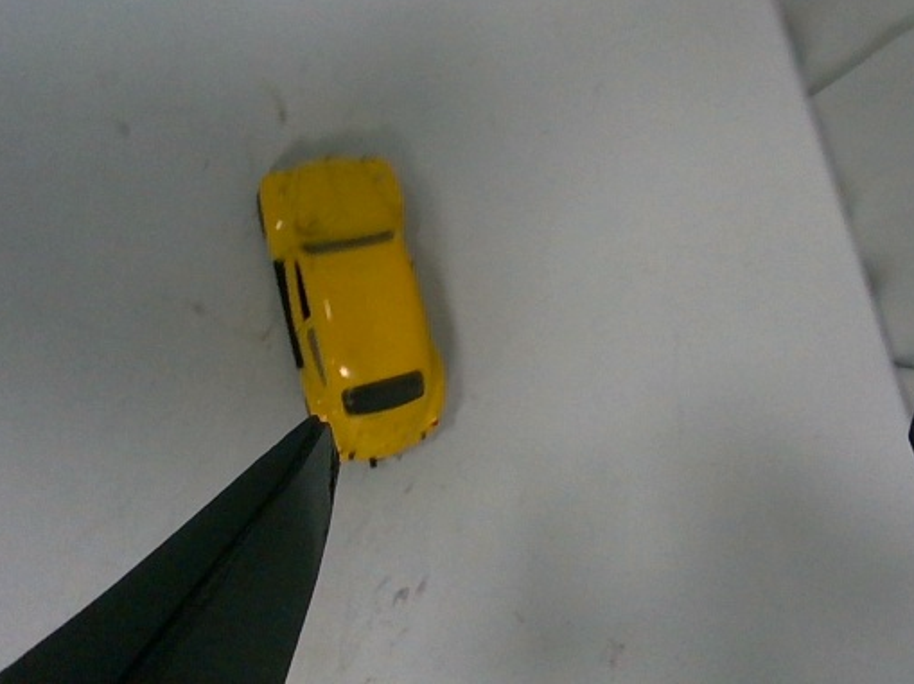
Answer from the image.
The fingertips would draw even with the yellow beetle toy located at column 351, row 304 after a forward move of 10.4 centimetres.
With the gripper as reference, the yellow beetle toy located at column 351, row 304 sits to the left.
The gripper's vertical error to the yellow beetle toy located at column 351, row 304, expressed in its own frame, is 4.9 centimetres down.
